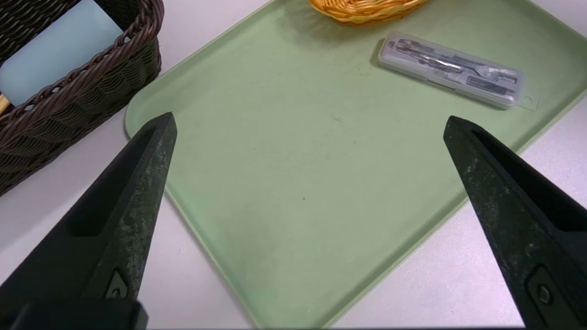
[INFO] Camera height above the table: 307 mm
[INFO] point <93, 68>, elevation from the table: 98 mm
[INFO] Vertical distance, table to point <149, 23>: 98 mm
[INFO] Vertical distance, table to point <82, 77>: 99 mm
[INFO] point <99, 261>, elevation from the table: 241 mm
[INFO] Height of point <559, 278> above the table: 225 mm
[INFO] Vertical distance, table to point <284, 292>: 0 mm
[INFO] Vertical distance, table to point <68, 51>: 84 mm
